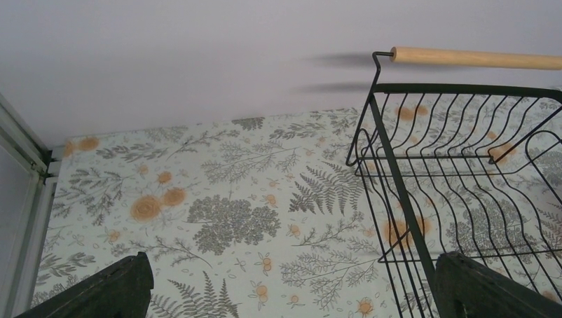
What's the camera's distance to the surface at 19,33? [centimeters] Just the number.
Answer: 34.8
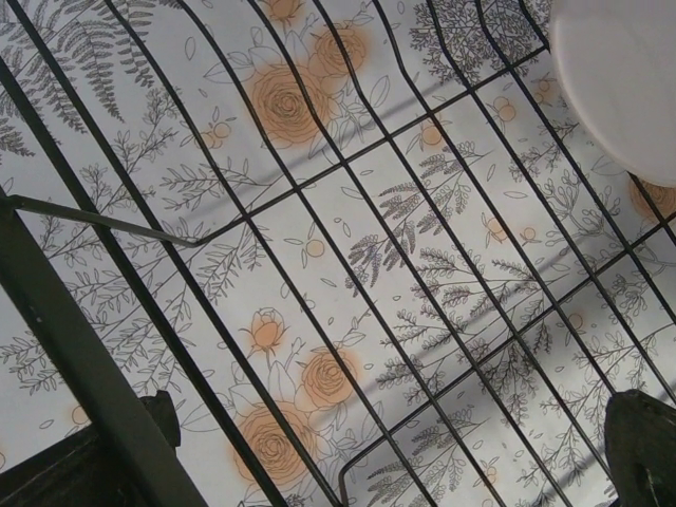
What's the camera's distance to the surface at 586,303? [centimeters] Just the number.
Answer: 24.5
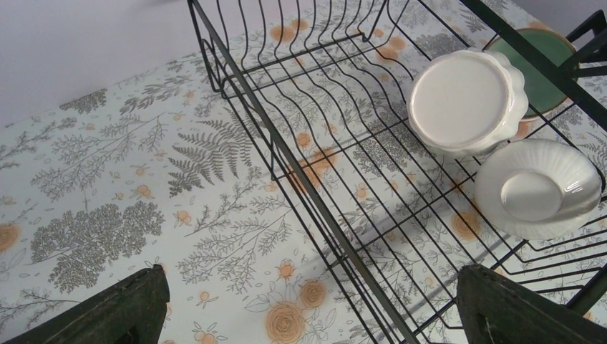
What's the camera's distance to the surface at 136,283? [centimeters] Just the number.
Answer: 8.1
